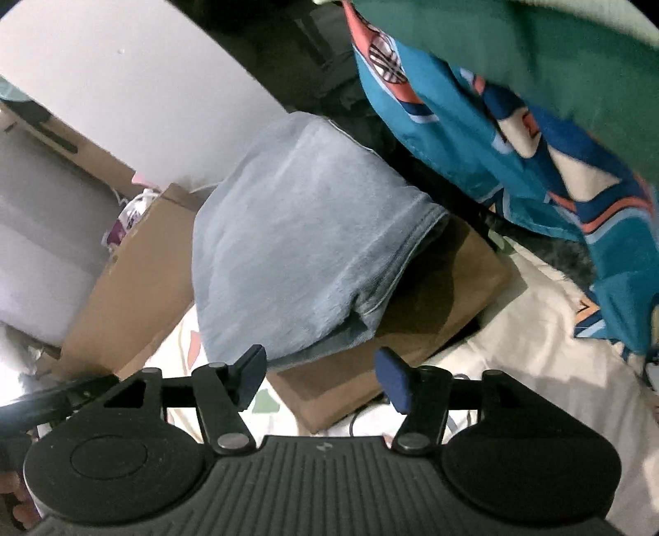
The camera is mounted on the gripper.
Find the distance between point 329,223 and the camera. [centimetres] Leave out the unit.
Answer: 27.6
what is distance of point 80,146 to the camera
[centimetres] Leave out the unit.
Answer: 55.5
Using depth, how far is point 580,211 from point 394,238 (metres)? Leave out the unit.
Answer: 0.139
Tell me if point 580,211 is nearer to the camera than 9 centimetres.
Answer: no
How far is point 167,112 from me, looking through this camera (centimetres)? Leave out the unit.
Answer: 36.4
